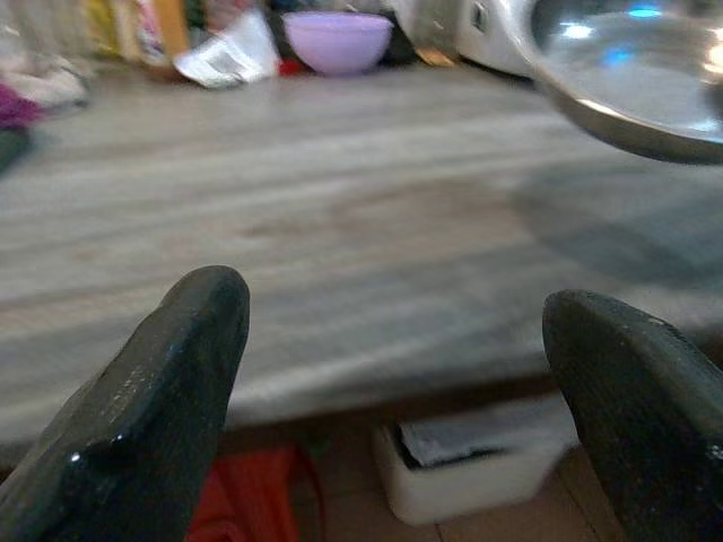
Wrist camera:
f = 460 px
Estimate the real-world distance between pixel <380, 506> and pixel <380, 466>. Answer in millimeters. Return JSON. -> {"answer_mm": 92}
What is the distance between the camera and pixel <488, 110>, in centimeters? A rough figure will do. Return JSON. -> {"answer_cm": 46}
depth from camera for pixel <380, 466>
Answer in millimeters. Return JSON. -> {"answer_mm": 826}
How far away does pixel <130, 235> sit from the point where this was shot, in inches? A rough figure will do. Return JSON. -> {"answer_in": 10}
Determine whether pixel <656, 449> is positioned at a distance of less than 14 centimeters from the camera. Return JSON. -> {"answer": true}
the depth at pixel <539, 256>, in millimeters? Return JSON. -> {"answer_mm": 241}
